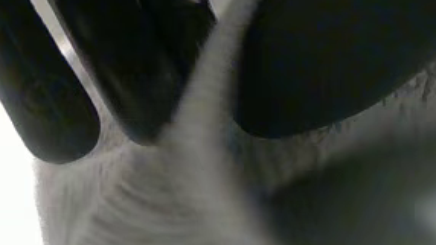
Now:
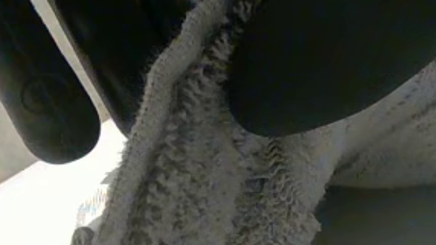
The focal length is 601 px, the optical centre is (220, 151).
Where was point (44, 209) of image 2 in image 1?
out of view
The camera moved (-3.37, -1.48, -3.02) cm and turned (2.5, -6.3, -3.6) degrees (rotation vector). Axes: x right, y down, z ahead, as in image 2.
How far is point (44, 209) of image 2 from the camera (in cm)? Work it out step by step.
In image 1: out of view, so can't triangulate
Estimated depth ≈ 53.4 cm
